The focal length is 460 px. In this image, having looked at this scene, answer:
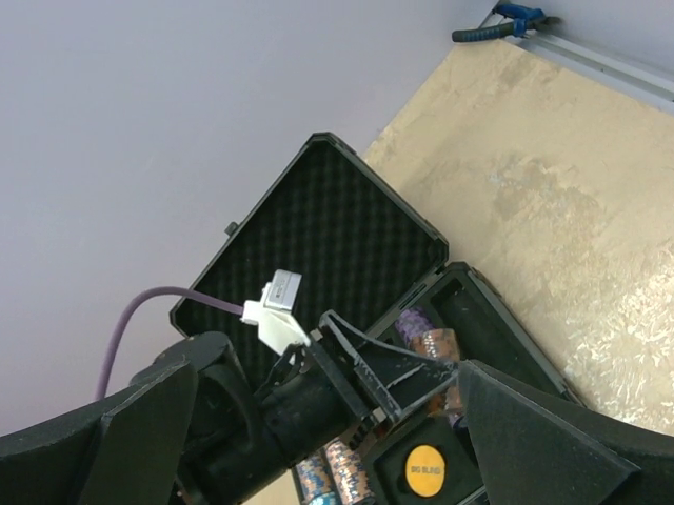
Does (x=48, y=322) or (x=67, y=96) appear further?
(x=48, y=322)

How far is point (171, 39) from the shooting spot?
1.975 ft

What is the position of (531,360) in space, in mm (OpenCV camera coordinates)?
(177, 98, 413)

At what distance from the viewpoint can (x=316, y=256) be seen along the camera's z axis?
57.3 centimetres

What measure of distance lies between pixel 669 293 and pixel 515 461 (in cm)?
39.6

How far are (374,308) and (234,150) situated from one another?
13.71 inches

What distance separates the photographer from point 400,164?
0.718 m

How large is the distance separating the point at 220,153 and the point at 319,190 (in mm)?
247

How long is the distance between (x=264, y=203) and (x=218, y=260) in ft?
0.333

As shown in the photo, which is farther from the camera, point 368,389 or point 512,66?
point 512,66

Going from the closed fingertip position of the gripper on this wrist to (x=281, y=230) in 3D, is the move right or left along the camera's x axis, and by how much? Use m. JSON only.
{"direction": "left", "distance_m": 0.066}

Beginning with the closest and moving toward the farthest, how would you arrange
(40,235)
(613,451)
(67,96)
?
(613,451) → (67,96) → (40,235)

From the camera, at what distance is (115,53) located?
0.591 m

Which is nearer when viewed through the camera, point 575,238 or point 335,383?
point 335,383

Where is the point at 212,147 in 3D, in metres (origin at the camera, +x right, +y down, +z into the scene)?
(-0.194, -0.162, 0.708)

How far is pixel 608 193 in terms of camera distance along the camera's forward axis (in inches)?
18.70

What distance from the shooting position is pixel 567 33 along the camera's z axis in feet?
2.043

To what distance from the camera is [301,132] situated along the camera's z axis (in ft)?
2.428

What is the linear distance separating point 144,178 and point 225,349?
1.627 ft

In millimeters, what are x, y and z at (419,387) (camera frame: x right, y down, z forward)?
(64, 105, 354)

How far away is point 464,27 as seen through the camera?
28.38 inches

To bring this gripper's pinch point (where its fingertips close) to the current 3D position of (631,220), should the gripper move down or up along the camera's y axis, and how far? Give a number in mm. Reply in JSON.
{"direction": "up", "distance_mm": 69}

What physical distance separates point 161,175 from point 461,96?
47.2 centimetres

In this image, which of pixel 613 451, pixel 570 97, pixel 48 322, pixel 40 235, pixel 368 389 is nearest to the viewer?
pixel 613 451

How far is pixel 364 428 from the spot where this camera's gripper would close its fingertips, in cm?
20.6

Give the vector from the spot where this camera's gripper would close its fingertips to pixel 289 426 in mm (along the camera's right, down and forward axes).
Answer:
(-31, 88, 181)

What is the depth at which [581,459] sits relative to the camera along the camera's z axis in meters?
0.075
